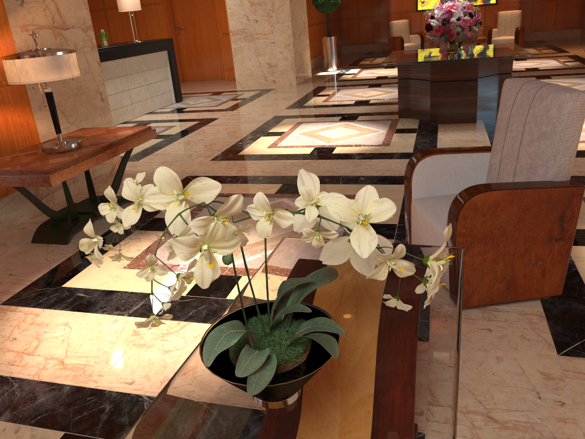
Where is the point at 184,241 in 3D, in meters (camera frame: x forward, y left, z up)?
(0.87, 0.19, -0.07)

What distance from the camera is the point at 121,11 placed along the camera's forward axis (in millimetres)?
8469

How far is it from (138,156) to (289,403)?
4.96m

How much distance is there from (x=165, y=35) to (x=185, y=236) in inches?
477

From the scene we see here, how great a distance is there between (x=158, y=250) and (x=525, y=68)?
8807mm

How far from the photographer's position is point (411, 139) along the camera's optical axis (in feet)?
17.8

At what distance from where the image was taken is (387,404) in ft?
3.88

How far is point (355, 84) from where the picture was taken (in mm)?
9623

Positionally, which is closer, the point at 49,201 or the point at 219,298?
the point at 219,298

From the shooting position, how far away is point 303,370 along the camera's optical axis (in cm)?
124

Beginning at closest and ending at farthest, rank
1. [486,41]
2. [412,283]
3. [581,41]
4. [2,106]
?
1. [412,283]
2. [2,106]
3. [486,41]
4. [581,41]

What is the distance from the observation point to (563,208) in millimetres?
2187

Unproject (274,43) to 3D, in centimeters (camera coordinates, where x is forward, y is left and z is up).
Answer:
(1007, 36, 309)

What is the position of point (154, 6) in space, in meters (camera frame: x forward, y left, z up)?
(11.85, 3.23, 4.51)

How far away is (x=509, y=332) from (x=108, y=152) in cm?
282

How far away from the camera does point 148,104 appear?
862 centimetres

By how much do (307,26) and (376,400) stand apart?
10.7 meters

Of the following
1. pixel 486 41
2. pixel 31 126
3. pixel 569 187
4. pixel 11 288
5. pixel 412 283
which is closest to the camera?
pixel 412 283

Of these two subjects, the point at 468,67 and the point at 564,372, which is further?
the point at 468,67

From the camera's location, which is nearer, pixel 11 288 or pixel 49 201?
pixel 11 288

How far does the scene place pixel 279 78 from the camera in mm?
10292

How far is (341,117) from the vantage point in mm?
6836

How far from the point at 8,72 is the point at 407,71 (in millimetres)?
4470
